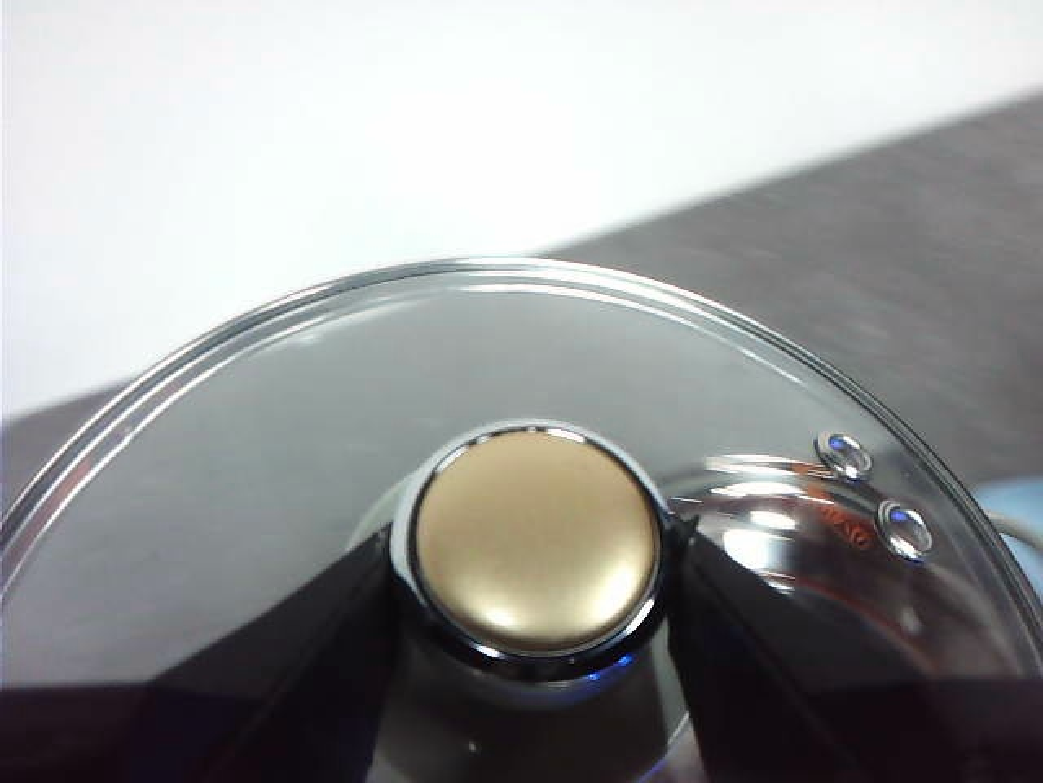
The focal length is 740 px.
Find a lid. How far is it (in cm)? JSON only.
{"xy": [266, 449], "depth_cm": 18.2}
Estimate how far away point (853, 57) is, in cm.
81.6
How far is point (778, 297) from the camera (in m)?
0.727
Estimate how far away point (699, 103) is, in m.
0.784
